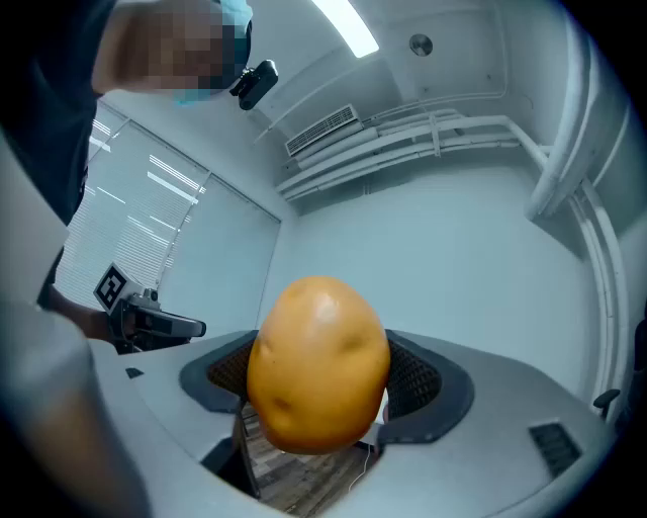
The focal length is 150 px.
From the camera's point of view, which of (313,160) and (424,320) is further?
(313,160)

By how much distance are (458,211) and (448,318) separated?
0.962 m

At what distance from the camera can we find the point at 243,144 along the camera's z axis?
1633 mm

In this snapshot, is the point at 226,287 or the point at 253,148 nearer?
the point at 226,287

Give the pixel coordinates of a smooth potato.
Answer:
(316, 363)

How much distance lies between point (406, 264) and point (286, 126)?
2264 mm

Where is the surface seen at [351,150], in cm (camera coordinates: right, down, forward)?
(29.2, -113.0, 141.8)

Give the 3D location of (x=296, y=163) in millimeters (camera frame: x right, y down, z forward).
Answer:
(-422, -1452, 2146)

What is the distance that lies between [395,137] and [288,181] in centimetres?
139.1

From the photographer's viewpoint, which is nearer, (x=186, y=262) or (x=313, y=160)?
(x=186, y=262)

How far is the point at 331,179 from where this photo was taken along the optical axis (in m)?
1.772

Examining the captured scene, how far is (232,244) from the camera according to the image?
1533 mm

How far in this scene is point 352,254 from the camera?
162.5cm

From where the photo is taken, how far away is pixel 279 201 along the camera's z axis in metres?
2.128

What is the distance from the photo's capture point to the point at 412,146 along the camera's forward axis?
3.962ft

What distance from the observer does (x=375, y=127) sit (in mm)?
1221

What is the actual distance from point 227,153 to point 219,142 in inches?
7.09

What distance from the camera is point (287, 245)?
2.175 m
